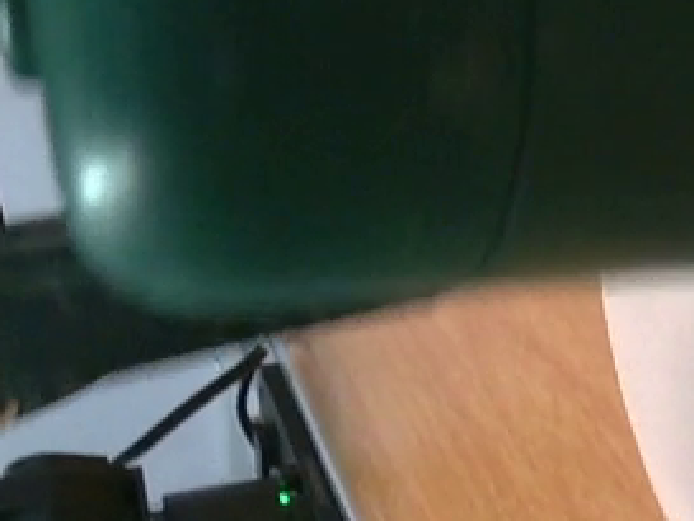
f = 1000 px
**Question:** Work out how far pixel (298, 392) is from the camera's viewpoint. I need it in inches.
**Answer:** Its depth is about 19.2 inches.

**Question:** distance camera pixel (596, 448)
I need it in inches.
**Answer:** About 7.4 inches from the camera.

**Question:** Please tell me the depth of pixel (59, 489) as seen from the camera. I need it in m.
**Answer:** I'd estimate 0.393 metres.

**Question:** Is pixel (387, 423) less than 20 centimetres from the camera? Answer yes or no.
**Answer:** no

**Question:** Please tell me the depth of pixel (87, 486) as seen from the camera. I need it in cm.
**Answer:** The camera is 40.2 centimetres from pixel (87, 486).

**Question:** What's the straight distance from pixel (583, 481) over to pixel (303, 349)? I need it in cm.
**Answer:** My estimate is 27.3 centimetres.

